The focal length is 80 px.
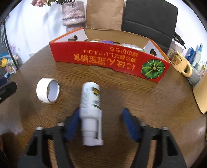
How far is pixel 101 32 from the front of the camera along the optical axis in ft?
0.996

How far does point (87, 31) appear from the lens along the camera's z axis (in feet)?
1.014

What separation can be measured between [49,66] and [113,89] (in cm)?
20.7

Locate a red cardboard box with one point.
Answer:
(103, 56)

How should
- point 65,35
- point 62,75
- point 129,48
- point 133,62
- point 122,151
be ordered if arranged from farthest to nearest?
1. point 65,35
2. point 62,75
3. point 133,62
4. point 129,48
5. point 122,151

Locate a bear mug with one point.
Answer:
(181, 63)

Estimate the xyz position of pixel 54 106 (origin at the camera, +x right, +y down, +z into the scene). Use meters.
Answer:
(-0.089, 0.036, 0.124)

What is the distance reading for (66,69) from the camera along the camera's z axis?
0.628 ft

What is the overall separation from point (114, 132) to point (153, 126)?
0.239ft

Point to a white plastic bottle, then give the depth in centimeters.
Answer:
(90,103), 10.3 centimeters

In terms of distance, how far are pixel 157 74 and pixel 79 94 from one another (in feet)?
0.604

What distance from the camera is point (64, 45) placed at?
16.1cm

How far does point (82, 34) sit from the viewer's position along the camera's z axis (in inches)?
12.01

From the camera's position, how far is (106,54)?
15.9 cm

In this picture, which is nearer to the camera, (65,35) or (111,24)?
(65,35)

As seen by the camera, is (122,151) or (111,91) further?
(111,91)

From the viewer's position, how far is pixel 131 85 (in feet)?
0.547

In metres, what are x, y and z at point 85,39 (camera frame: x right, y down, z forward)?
(-0.082, -0.231, 0.327)

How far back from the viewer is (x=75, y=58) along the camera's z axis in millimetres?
190

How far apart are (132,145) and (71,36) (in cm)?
36.3
